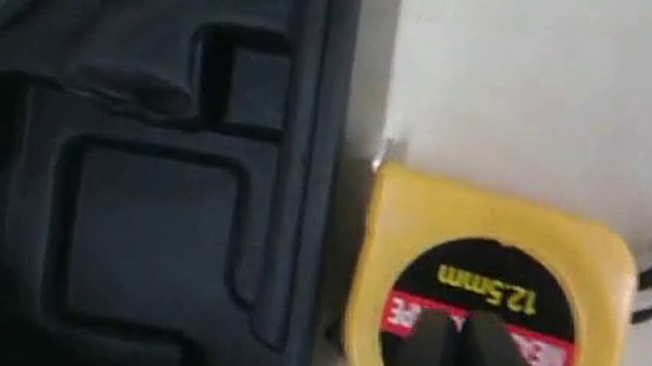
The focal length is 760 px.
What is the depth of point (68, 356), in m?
0.161
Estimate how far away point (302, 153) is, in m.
0.136
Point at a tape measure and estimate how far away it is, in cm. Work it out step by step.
Pixel: (457, 248)
Edges: (356, 272), (625, 332)
Apparent size = √((625 - 356)² + (332 - 272)²) = 276 px
Real size ≈ 5.5 cm
Distance = focal length · real size / apparent size = 760 · 5.5 / 276 = 15.1 cm
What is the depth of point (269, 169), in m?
0.159
